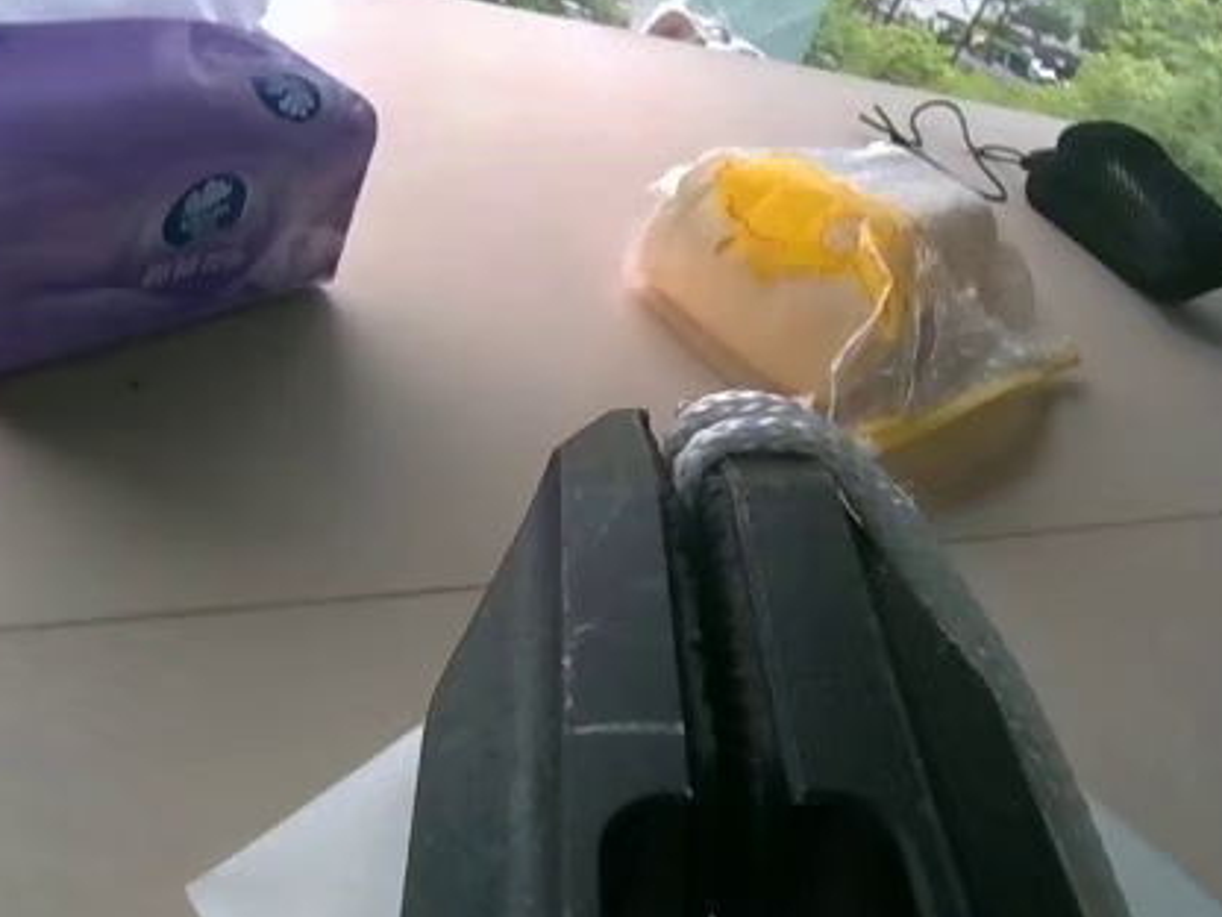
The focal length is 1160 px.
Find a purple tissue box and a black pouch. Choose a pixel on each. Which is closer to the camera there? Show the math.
Purple tissue box: pixel (107, 177), depth ≈ 25.6 cm
Black pouch: pixel (1105, 183), depth ≈ 65.0 cm
Compare the depths: 25.6 < 65.0
Answer: purple tissue box
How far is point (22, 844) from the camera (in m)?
0.19
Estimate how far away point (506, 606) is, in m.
0.07
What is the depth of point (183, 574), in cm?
24.9
